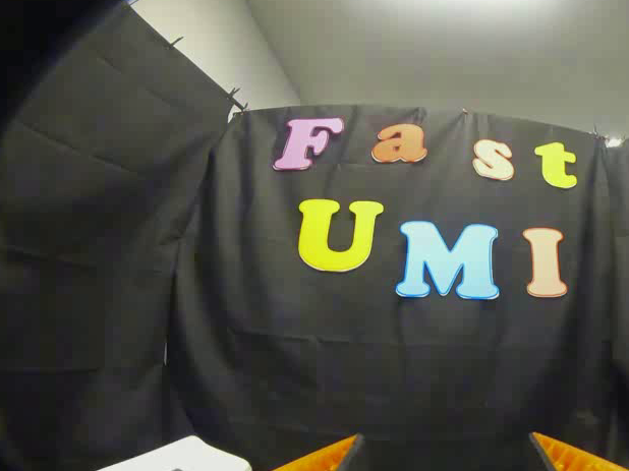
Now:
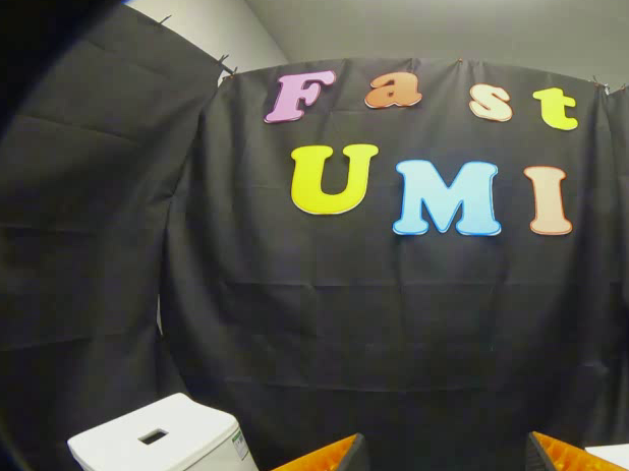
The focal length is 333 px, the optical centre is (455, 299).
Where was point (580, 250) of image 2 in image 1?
[574, 312]
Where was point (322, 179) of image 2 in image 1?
[328, 235]
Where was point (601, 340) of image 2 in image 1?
[591, 394]
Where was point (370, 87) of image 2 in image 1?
[377, 140]
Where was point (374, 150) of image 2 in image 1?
[379, 207]
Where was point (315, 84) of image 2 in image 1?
[323, 132]
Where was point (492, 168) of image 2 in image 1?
[492, 231]
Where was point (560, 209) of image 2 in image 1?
[556, 271]
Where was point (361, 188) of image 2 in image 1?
[366, 247]
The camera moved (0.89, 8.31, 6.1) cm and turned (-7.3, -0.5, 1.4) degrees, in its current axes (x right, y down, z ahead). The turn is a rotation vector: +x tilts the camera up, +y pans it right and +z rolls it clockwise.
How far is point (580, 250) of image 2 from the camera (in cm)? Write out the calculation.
In image 1: (574, 312)
Lens distortion: too large to triangulate
Depth by eye ≈ 114.9 cm
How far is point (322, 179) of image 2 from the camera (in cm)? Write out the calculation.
In image 1: (328, 235)
Lens distortion: too large to triangulate
Depth by eye ≈ 104.1 cm
